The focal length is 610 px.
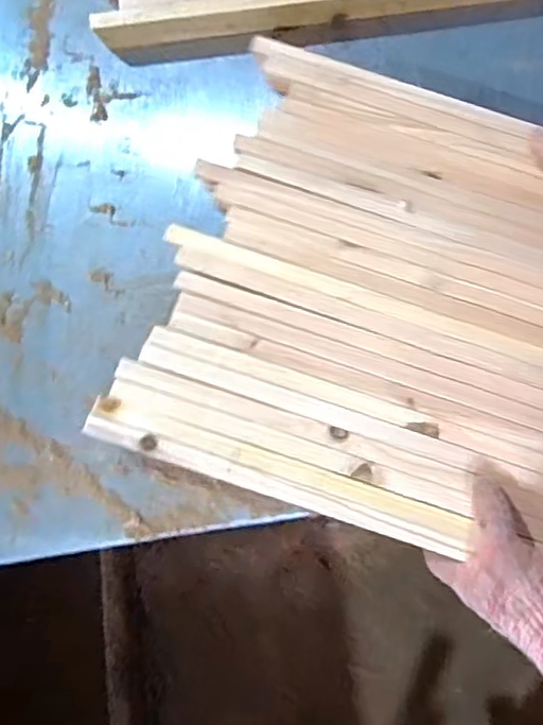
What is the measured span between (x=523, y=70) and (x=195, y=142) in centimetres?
34.5

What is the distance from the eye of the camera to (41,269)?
2.055 ft

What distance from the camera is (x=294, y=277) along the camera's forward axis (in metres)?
0.542

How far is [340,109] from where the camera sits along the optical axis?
547 millimetres

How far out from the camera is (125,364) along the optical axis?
1.847 feet

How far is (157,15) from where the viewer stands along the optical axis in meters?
0.587

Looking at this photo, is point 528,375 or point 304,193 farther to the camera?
point 304,193

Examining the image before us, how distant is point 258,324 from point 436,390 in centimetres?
16.4

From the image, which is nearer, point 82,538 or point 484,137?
point 484,137

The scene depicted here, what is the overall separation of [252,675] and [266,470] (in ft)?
2.774

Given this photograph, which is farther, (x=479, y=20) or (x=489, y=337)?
(x=479, y=20)

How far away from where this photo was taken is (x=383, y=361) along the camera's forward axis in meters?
0.520

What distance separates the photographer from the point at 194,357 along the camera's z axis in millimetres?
551

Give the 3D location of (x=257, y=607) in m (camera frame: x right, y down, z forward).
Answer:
(-0.004, 0.434, 1.245)

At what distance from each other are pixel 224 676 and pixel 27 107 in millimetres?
1013

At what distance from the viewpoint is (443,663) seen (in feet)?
3.838

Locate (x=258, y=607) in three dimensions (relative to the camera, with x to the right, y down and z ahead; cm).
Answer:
(-0.2, 43.4, 124.5)

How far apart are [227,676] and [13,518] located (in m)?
0.772

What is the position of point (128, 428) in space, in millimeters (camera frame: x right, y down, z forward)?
(-109, 46, 556)

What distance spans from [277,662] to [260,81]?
3.431 feet

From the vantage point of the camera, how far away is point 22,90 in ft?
2.134
